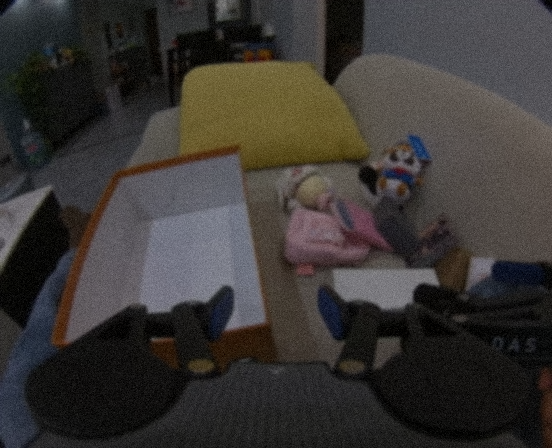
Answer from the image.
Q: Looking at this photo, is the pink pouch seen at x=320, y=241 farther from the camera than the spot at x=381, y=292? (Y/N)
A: Y
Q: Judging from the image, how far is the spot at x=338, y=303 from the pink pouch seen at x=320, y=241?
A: Approximately 0.21m.
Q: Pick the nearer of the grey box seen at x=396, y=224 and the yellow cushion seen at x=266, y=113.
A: Pretty sure it's the grey box.
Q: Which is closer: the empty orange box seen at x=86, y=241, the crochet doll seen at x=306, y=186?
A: The empty orange box sits closer.
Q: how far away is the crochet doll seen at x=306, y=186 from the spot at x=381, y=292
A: Close to 0.18m.
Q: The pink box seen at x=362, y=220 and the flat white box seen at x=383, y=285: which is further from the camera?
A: The pink box is further away.
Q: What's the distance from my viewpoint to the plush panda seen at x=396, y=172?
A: 0.35m.
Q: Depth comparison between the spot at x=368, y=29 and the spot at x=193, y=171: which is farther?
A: My answer is the spot at x=368, y=29.
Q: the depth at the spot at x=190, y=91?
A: The spot at x=190, y=91 sits about 0.55m away.
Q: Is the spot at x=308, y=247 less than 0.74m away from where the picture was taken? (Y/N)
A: Y
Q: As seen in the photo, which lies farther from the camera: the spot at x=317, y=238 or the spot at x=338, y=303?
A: The spot at x=317, y=238, by depth.
